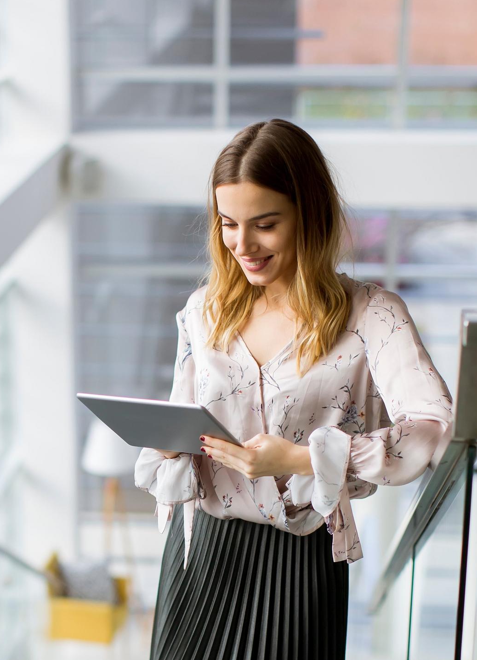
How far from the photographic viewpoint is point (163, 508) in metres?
1.70

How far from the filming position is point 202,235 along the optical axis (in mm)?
6273

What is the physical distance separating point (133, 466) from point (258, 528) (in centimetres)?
486

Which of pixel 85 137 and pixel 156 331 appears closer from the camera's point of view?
pixel 85 137

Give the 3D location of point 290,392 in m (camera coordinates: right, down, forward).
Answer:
(0.10, 0.12, 1.60)

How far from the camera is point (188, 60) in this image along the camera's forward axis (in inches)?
242

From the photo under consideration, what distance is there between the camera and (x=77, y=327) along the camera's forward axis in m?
6.71

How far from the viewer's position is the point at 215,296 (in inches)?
67.9

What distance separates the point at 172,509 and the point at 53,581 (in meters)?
4.89

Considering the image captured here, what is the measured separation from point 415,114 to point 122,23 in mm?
2199

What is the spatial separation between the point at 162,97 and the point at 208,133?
2.05ft

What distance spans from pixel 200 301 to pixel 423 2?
4.89 meters

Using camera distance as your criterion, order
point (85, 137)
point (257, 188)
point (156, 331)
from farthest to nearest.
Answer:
point (156, 331) > point (85, 137) > point (257, 188)

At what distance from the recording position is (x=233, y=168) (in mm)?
1548

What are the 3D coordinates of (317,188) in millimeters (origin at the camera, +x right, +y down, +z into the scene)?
(146, -263, 1578)

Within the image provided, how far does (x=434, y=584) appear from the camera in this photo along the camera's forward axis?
5.47 feet

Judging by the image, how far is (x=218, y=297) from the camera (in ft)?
5.66

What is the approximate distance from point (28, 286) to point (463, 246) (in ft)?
10.8

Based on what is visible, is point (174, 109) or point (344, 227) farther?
point (174, 109)

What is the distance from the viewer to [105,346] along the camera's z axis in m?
6.87

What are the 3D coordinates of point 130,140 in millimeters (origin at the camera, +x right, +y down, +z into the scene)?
(-714, -1253, 5626)

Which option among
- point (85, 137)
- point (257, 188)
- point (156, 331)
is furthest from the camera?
point (156, 331)

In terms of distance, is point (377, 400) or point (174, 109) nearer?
point (377, 400)
